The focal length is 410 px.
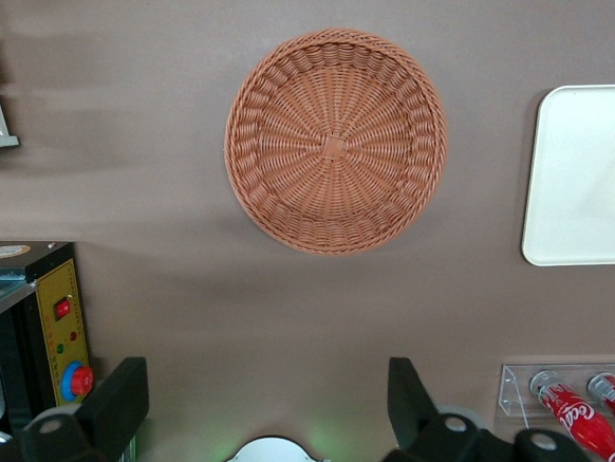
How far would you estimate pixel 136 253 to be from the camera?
0.63m

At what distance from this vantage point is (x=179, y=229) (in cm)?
62.3

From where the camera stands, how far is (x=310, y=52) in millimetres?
521

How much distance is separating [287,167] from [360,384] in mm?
386

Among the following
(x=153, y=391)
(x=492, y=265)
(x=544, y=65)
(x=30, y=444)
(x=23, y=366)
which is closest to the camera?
(x=30, y=444)

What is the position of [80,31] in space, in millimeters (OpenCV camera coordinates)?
(-308, -271, 549)

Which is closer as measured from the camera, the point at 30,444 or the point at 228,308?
the point at 30,444

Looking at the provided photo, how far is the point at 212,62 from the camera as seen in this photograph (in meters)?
0.56

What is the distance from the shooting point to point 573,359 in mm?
688

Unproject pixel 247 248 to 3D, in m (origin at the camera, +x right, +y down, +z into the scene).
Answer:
(-0.092, 0.028, 0.632)

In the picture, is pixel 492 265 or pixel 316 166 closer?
pixel 316 166

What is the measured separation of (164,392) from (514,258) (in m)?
0.62

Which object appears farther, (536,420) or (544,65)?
(536,420)

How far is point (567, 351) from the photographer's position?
684mm

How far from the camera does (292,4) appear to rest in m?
0.55

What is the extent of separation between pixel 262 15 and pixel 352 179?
253mm

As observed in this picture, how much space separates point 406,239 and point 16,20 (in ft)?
2.05

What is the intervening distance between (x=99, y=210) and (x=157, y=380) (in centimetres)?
30.0

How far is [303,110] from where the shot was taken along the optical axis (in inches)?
22.40

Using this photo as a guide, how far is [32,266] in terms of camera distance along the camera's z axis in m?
0.53

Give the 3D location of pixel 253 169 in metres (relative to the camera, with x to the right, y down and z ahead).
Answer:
(-0.077, -0.087, 0.579)

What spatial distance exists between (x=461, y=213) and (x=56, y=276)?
602 millimetres

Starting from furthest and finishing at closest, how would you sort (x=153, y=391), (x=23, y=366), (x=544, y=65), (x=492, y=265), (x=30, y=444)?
(x=153, y=391) → (x=492, y=265) → (x=544, y=65) → (x=23, y=366) → (x=30, y=444)
